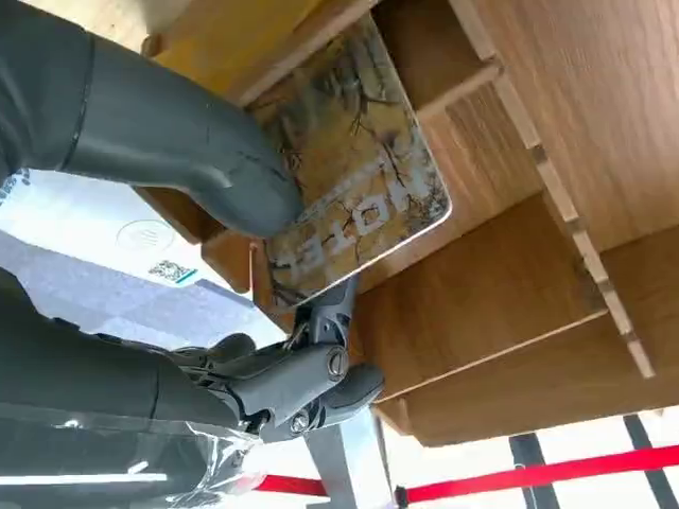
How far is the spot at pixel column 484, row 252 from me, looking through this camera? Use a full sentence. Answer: Measured from the camera, the spot at pixel column 484, row 252 is 7.5 inches away.
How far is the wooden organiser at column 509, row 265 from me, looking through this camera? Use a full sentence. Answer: Measured from the camera, the wooden organiser at column 509, row 265 is 7.2 inches away.
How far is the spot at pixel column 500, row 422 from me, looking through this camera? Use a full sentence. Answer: Measured from the camera, the spot at pixel column 500, row 422 is 7.7 inches away.
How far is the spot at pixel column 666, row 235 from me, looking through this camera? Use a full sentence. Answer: Measured from the camera, the spot at pixel column 666, row 235 is 7.8 inches away.
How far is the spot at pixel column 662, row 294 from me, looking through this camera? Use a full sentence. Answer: Measured from the camera, the spot at pixel column 662, row 294 is 7.4 inches away.
